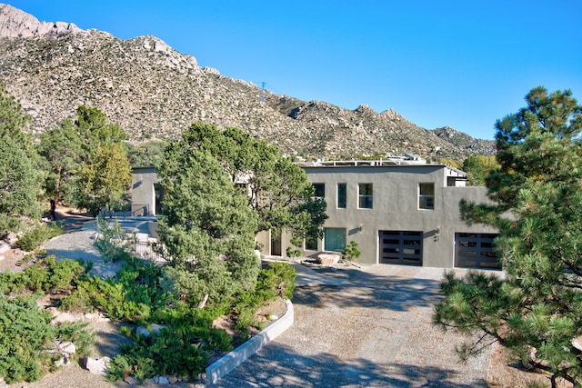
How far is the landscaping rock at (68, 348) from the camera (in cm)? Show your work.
Edges: (58, 347), (76, 347)
True size ~ 38.9 cm
Apparent size = 76 - 58 = 18 px
Focal length ~ 410 px
Distance = focal length * true size / apparent size = 410 * 38.9 / 18 = 886.1 cm
